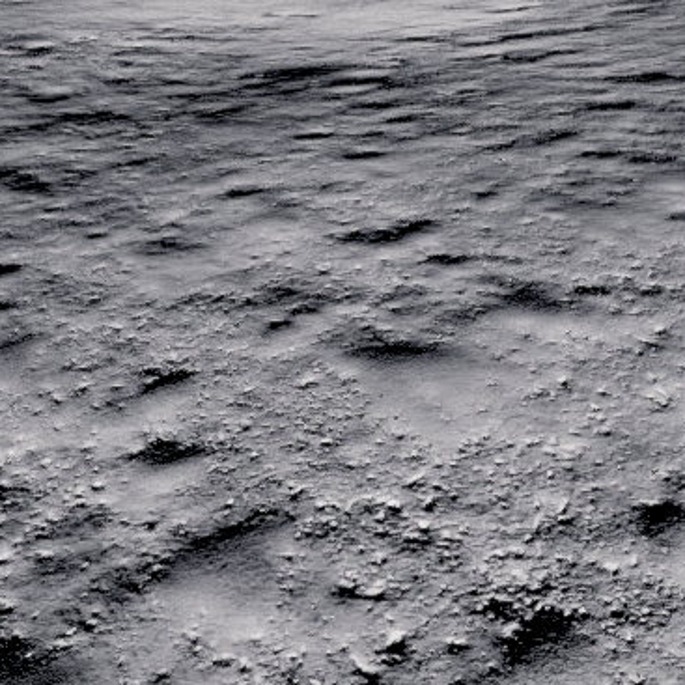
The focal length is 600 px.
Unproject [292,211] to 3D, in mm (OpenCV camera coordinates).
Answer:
(-746, -1938, 9107)

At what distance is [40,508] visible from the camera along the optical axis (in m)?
4.83

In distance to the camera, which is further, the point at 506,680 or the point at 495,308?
the point at 495,308

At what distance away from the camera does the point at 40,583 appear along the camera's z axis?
4.25m

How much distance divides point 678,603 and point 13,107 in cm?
1732

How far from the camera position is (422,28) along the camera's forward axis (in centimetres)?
1946

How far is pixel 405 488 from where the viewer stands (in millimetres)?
4598

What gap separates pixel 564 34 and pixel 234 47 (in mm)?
9876

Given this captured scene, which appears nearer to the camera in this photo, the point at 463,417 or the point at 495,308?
the point at 463,417

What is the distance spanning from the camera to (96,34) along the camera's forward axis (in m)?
22.3

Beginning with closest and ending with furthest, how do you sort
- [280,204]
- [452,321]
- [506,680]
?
[506,680], [452,321], [280,204]

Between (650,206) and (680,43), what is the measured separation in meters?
9.69

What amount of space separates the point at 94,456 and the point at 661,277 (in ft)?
20.3

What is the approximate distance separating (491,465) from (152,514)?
2713 mm

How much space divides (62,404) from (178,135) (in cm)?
838

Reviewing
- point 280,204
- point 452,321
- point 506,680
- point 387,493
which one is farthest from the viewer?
point 280,204

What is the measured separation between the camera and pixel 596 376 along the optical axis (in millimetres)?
5428

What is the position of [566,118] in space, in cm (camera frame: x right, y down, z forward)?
(416, -412, 1124)

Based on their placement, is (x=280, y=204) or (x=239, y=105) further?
(x=239, y=105)

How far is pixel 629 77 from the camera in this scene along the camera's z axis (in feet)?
42.6

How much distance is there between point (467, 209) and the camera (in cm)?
853

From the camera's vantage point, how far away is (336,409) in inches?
213

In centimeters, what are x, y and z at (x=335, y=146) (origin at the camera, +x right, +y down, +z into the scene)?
(-12, -361, 1131)
